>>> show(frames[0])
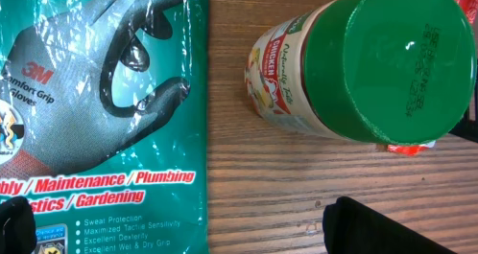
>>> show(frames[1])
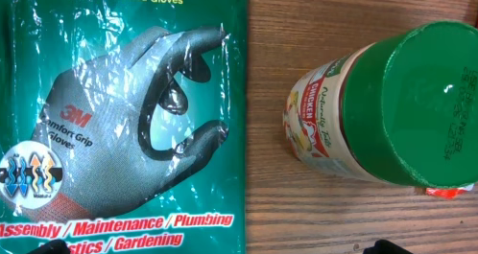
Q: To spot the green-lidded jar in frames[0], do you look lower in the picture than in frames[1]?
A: no
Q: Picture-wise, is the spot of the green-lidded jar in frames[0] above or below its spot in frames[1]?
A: above
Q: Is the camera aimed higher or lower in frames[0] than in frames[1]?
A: lower
